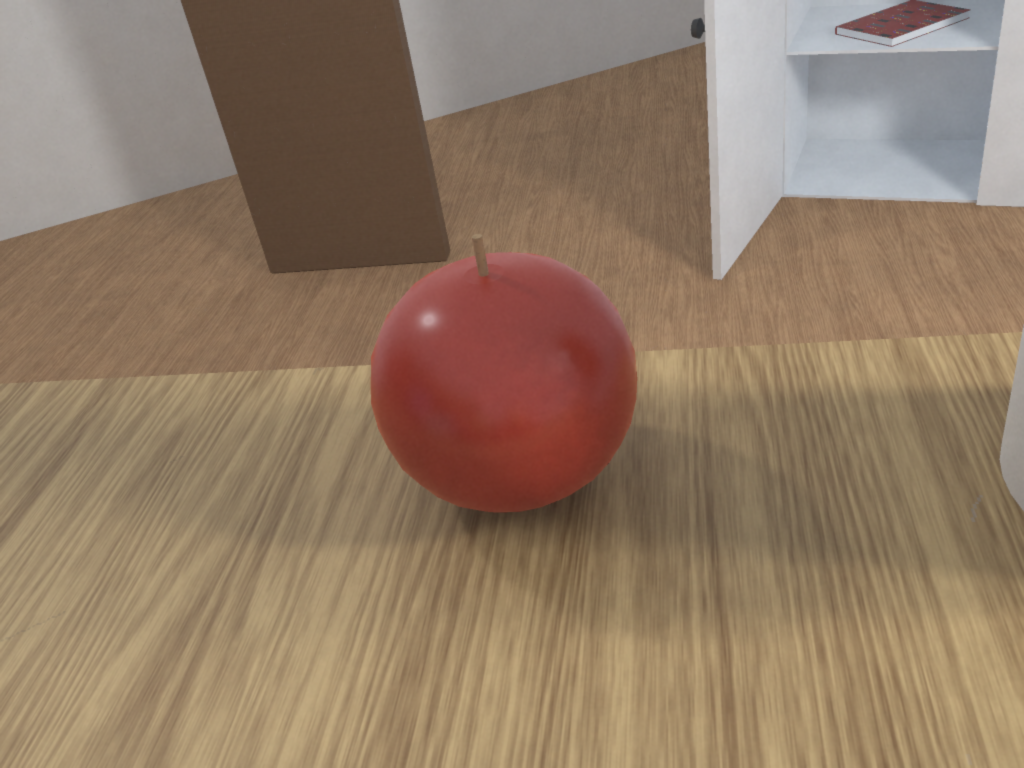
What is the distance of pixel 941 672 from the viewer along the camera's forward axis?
197 mm

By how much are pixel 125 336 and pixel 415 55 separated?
102.9 cm

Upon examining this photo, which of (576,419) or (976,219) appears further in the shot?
(976,219)

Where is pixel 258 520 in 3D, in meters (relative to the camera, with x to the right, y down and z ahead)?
(-0.071, 0.038, 0.268)

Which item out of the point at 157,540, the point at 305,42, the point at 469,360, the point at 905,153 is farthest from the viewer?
the point at 905,153

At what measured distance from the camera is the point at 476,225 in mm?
1832

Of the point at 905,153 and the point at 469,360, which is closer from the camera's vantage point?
the point at 469,360

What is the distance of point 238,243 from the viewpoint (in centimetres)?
192.7

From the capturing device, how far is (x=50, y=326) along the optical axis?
1.75m

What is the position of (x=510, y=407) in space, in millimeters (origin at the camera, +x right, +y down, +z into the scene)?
(0, 5, 216)

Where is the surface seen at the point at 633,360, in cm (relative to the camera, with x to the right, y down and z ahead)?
(3.0, -0.6, 24.0)

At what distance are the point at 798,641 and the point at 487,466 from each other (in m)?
0.08

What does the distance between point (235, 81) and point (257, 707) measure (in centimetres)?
152.8

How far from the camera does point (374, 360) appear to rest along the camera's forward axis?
0.24 meters

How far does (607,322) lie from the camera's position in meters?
0.23

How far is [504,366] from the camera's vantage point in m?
0.22

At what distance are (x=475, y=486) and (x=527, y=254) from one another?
61mm

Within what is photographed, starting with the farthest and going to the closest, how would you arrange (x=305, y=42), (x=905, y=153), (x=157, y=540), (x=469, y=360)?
(x=905, y=153) > (x=305, y=42) > (x=157, y=540) > (x=469, y=360)

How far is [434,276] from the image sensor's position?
239 millimetres

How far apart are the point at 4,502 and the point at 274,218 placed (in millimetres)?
1487

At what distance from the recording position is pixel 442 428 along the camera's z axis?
22.0 cm

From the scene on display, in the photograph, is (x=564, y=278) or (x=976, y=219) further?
(x=976, y=219)
